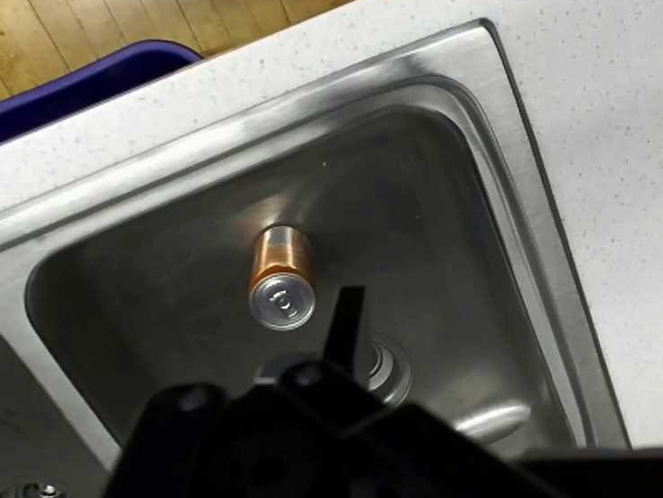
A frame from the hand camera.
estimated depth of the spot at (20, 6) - 49.5 in.
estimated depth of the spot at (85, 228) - 19.4 in.
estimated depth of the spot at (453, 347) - 27.7 in.
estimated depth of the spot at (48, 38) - 50.3 in.
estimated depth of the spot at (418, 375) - 28.3 in.
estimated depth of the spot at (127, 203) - 19.4 in.
